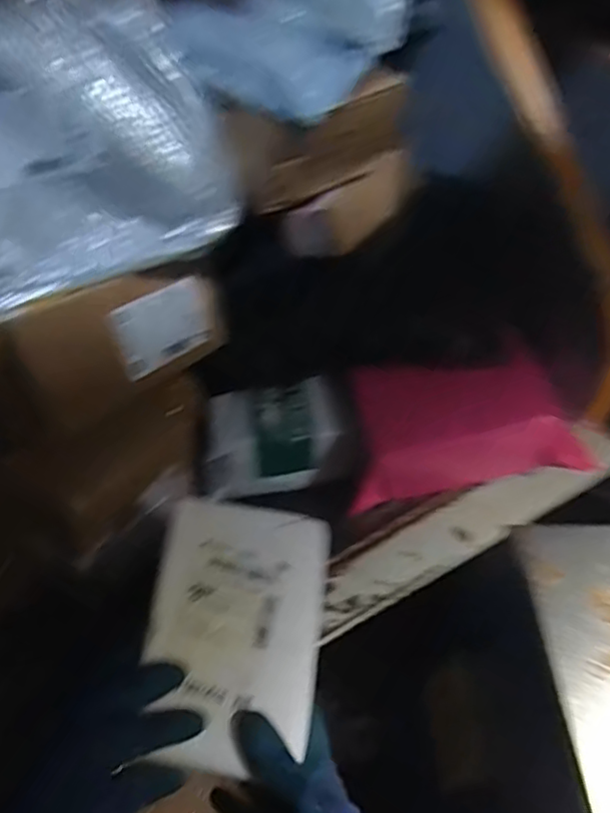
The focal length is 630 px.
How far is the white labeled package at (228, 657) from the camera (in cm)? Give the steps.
Opposite edges: (248, 506), (211, 774)
Actual span ≈ 21.1 cm
Span in pixels = √((248 - 211)² + (774 - 506)²) = 271 px
Depth = focal length × actual span / span in pixels = 630 × 21.1 / 271 = 49.1 cm
